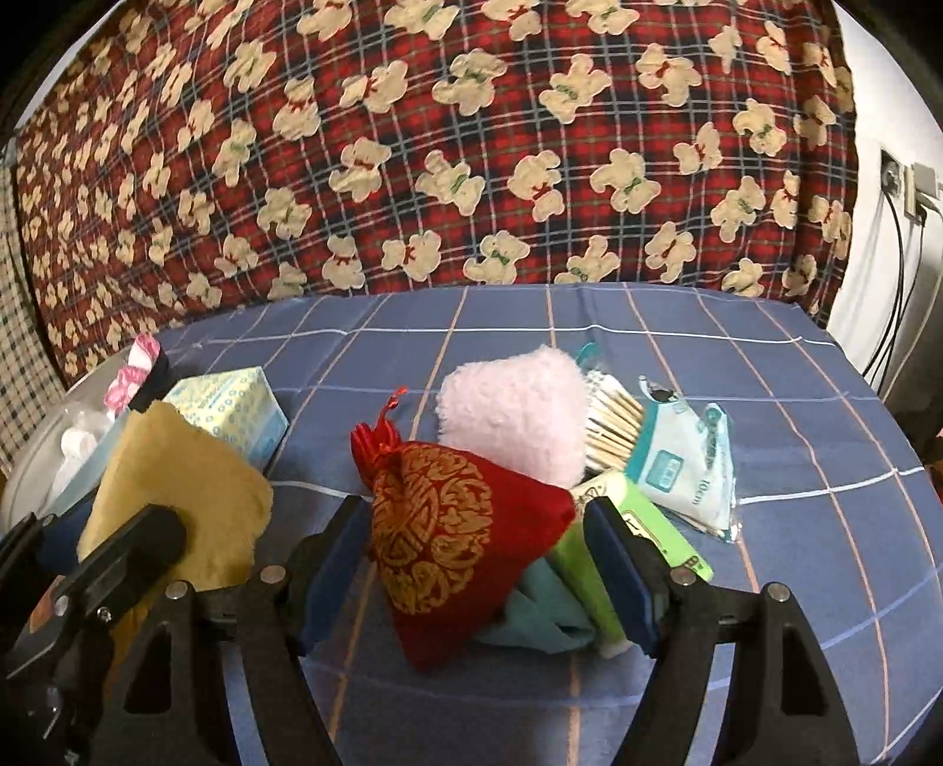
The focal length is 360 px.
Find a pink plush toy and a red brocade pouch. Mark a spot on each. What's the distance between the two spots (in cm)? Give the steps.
Pink plush toy: at (518, 413), depth ≈ 15.1 cm
Red brocade pouch: at (460, 525), depth ≈ 11.2 cm
Difference across the image ≈ 4.2 cm
Depth difference = 15.1 − 11.2 = 3.9 cm
Total distance = √(difference across the image² + depth difference²) = √(4.2² + 3.9²) = 5.7 cm
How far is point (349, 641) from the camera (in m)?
0.121
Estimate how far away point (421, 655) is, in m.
0.107
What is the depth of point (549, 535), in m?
0.108
